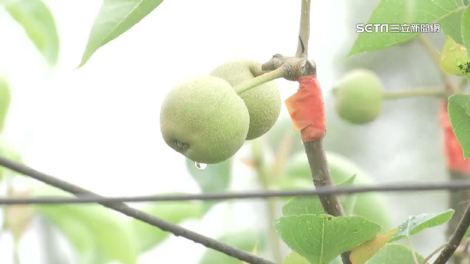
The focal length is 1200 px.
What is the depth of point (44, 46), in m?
0.663
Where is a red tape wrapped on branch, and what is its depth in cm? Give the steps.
Pixel: (308, 109)
Edge pixels: (305, 75), (311, 141)
Span in pixels = sqrt((311 - 305)^2 + (141 - 75)^2) = 66 px
Real span: about 3.0 cm
Depth = focal length * real span / span in pixels = 1200 * 3.0 / 66 = 54.5 cm
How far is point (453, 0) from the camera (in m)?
0.553
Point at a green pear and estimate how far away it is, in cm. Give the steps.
Pixel: (204, 119)
Edge pixels: (167, 95), (242, 144)
Span in pixels = sqrt((242 - 167)^2 + (144 - 95)^2) = 90 px
Real span: about 3.9 cm
Depth = focal length * real span / span in pixels = 1200 * 3.9 / 90 = 52.0 cm
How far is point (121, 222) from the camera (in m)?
0.702
